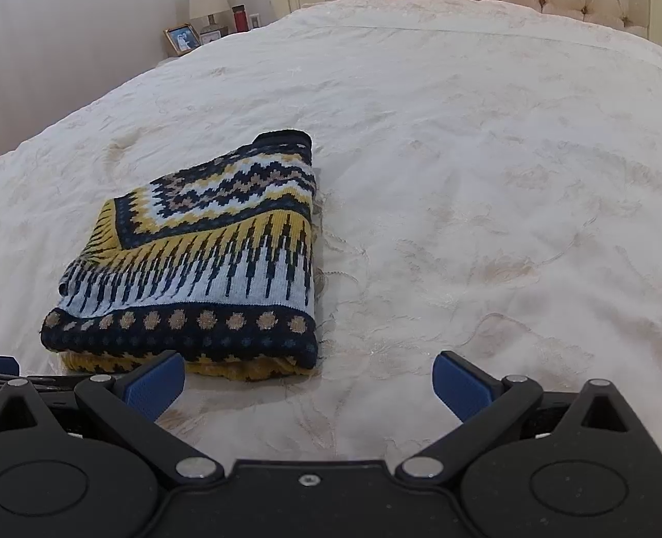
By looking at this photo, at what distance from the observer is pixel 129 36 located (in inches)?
52.27

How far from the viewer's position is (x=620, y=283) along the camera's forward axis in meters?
0.260

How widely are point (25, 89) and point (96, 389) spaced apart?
1.637 m

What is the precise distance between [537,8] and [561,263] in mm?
1186

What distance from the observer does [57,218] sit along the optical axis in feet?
1.323

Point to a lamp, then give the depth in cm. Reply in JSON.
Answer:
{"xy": [209, 0], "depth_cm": 141.1}

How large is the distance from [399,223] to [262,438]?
21.7cm

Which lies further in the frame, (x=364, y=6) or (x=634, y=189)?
(x=364, y=6)

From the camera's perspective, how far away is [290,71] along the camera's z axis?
71.1cm

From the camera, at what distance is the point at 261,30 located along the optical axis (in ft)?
3.634

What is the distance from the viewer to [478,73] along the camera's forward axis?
626mm

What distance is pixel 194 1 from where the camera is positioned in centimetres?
140.3

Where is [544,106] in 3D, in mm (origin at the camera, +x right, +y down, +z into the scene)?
(345, -260, 510)

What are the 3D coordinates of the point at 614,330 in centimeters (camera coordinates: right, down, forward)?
(21.6, 4.6, 23.1)

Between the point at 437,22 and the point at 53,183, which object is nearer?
the point at 53,183

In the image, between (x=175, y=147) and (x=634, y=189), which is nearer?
(x=634, y=189)

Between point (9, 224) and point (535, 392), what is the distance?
625 millimetres

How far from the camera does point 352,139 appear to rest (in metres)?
0.452
